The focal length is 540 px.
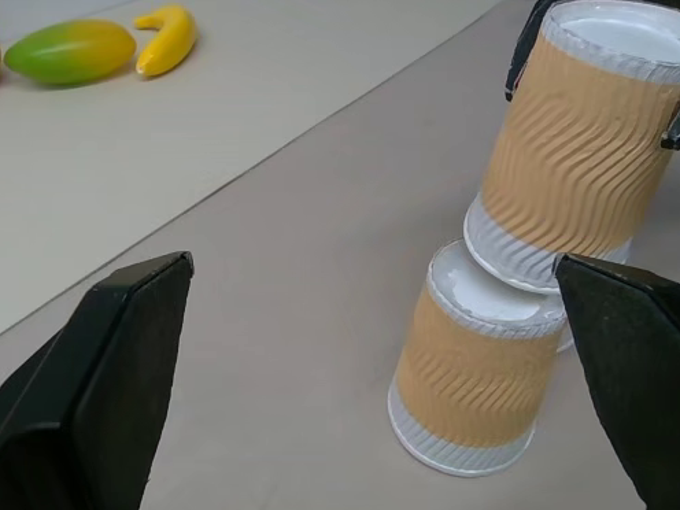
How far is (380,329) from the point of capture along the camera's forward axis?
28.8 centimetres

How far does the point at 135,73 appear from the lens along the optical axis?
1.721 ft

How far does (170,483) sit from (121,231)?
0.588ft

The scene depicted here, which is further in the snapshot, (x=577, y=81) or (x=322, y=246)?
(x=322, y=246)

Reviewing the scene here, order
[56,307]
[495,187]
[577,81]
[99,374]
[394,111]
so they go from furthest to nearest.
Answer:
1. [394,111]
2. [56,307]
3. [495,187]
4. [577,81]
5. [99,374]

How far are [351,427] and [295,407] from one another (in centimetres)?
2.8

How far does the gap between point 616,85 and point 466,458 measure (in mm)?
153

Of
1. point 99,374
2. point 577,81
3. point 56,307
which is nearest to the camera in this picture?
point 99,374

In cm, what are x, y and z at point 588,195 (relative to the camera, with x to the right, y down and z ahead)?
(7.7, -1.9, 16.8)

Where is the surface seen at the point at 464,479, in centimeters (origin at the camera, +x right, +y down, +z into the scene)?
(5.2, 9.4, 23.0)

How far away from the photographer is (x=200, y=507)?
0.22 m

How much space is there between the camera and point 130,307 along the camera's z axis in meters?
0.07

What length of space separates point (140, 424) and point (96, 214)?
320 millimetres

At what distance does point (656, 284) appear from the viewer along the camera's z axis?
0.08m

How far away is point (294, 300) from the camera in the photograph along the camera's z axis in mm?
303

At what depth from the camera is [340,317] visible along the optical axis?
0.29m

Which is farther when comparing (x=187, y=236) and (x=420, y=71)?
(x=420, y=71)

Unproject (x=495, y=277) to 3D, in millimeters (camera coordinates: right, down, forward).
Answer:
(57, 8, 201)

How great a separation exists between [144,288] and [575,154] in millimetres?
135

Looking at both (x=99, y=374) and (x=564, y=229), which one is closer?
(x=99, y=374)

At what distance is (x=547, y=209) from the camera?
177 mm

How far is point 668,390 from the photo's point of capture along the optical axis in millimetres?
73

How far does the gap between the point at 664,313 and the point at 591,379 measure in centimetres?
2.3
